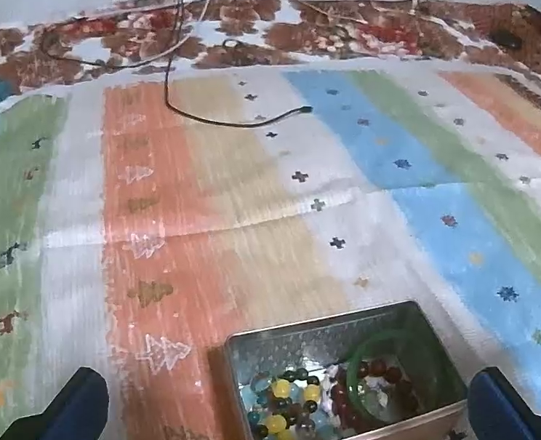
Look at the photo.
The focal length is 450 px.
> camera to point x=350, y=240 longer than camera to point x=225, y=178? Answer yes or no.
No.
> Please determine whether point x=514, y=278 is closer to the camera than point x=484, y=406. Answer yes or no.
No.
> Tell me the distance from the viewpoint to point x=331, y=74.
0.807 metres.
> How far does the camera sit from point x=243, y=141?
0.593 metres.
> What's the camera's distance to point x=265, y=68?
0.805 metres.
